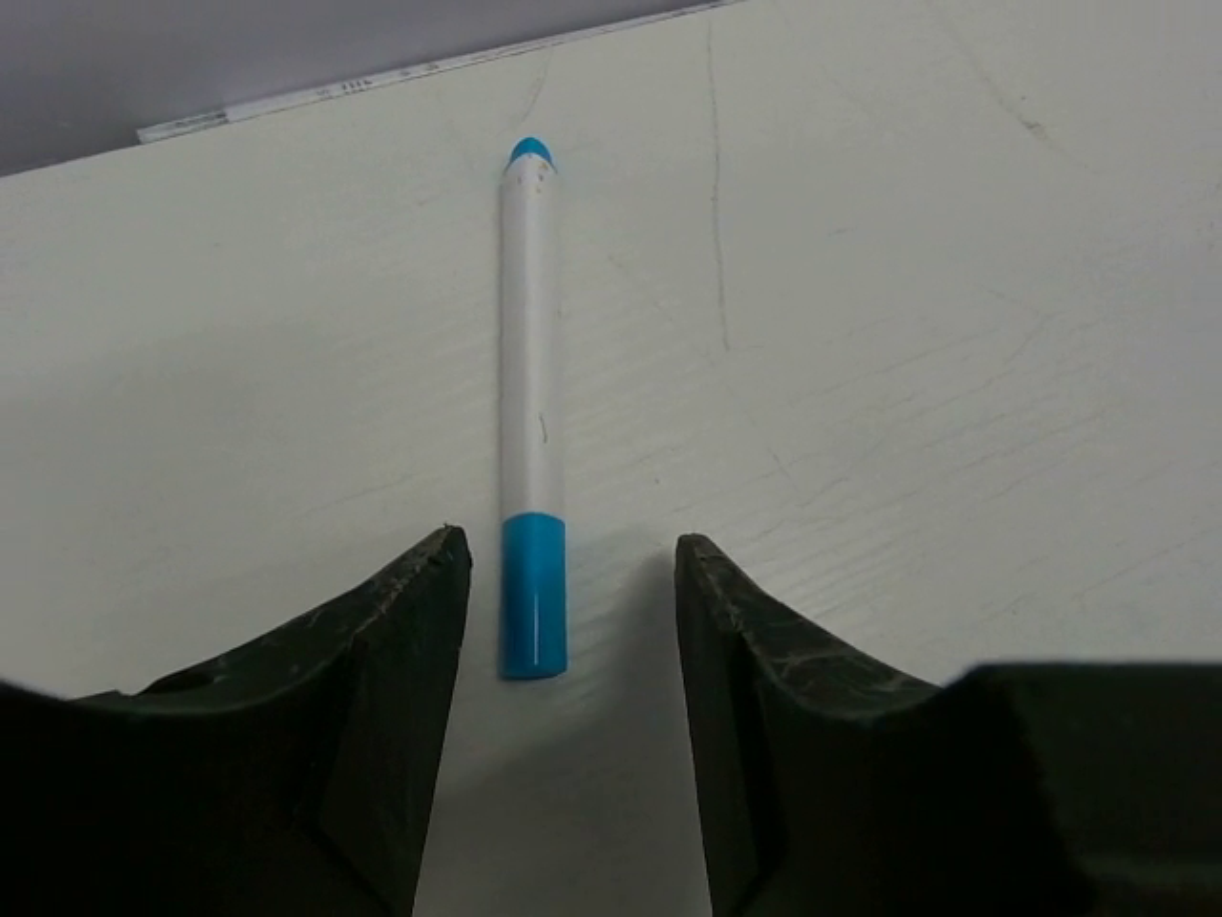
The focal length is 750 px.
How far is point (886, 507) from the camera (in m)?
0.167
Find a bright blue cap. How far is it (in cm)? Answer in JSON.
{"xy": [531, 625], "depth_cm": 14.5}
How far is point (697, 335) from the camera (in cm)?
17.7
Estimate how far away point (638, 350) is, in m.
0.174
